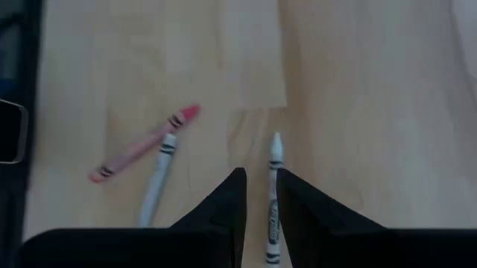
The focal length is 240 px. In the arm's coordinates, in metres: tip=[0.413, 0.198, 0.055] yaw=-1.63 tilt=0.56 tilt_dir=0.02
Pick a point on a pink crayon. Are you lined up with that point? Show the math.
Pink crayon: at (141, 147)
Going straight down, the gripper lands at: (259, 179)
Gap right in the image ≈ -0.087 m
Gap up in the image ≈ 0.024 m
Image right, in the arm's axes = (cos(yaw), sin(yaw)) = (cos(-1.63), sin(-1.63)) = (-0.059, -0.998)
Image up, in the arm's axes = (-sin(yaw), cos(yaw)) = (0.998, -0.059)
Move = gap right · image right + gap up · image up = -0.087 · (-0.059, -0.998) + 0.024 · (0.998, -0.059) = (0.029, 0.085) m
New position = tip + move = (0.413, 0.198) + (0.029, 0.085) = (0.442, 0.283) m
Length of the move = √(0.029² + 0.085²) = 0.090 m
Lined up (within 0.02 m)? 0.090 ≥ 0.02, so no
